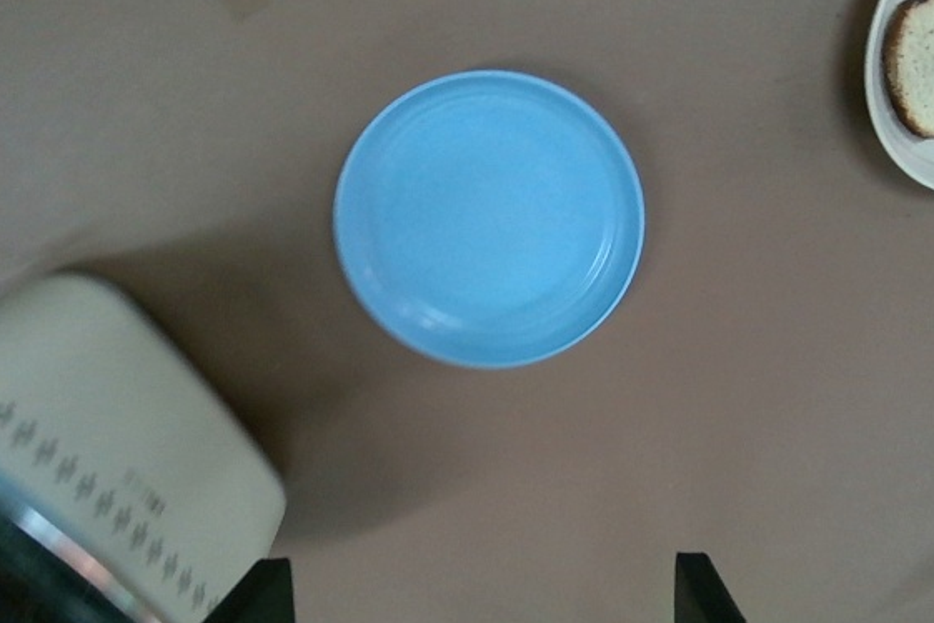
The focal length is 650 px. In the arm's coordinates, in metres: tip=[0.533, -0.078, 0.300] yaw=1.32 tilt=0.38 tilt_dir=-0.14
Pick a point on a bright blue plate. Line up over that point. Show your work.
Bright blue plate: at (488, 219)
Where the gripper would land: (492, 217)
Offset right in the image ≈ -0.002 m
Offset up in the image ≈ -0.001 m
Image right, in the arm's axes = (cos(yaw), sin(yaw)) = (cos(1.32), sin(1.32)) = (0.248, 0.969)
Image up, in the arm's axes = (-sin(yaw), cos(yaw)) = (-0.969, 0.248)
Move = offset right × image right + offset up × image up = -0.002 × (0.248, 0.969) + (-0.001) × (-0.969, 0.248) = (0.000, -0.002) m
Target = tip + move = (0.533, -0.078) + (0.000, -0.002) = (0.533, -0.080) m
Length of the move = √(0.000² + (-0.002)²) = 0.002 m
Lined up before the move (within 0.02 m)? 0.002 < 0.02, so yes
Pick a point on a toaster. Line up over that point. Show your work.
Toaster: at (109, 452)
Where the gripper would land: (492, 217)
Offset right in the image ≈ -0.219 m
Offset up in the image ≈ -0.092 m
Image right, in the arm's axes = (cos(yaw), sin(yaw)) = (cos(1.32), sin(1.32)) = (0.248, 0.969)
Image up, in the arm's axes = (-sin(yaw), cos(yaw)) = (-0.969, 0.248)
Move = offset right × image right + offset up × image up = -0.219 × (0.248, 0.969) + (-0.092) × (-0.969, 0.248) = (0.035, -0.235) m
Target = tip + move = (0.533, -0.078) + (0.035, -0.235) = (0.568, -0.313) m
Length of the move = √(0.035² + (-0.235)²) = 0.238 m
Lined up before the move (within 0.02 m)? 0.238 ≥ 0.02, so no
